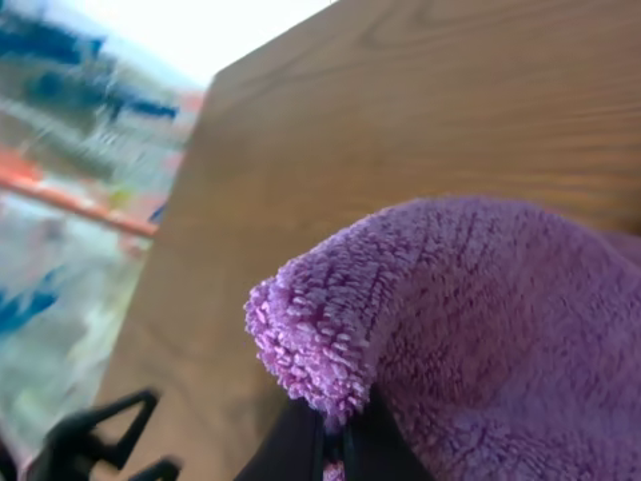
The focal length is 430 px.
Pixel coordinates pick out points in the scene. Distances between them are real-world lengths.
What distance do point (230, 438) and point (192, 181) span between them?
1.646 feet

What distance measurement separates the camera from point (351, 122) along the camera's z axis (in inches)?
19.19

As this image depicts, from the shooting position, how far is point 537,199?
0.291 metres

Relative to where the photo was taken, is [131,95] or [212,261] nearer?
[212,261]

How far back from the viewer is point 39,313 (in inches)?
39.45

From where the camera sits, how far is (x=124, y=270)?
1092mm

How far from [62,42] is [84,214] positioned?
38.4cm

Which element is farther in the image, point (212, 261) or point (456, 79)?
point (212, 261)

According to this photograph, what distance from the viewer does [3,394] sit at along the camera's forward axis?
973 millimetres

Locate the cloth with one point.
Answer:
[506, 333]

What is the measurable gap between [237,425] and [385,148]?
33.1 cm

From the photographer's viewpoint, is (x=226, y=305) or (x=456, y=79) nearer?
(x=456, y=79)

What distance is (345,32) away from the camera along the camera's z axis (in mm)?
565

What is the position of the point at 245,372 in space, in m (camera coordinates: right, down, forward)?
(-0.085, 0.148, 0.490)

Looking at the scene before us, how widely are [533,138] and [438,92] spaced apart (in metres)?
0.117

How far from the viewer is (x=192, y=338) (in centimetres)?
61.2

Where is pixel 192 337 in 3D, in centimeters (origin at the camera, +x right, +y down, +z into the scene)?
(-17.9, 13.6, 61.3)

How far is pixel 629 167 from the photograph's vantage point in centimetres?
25.4
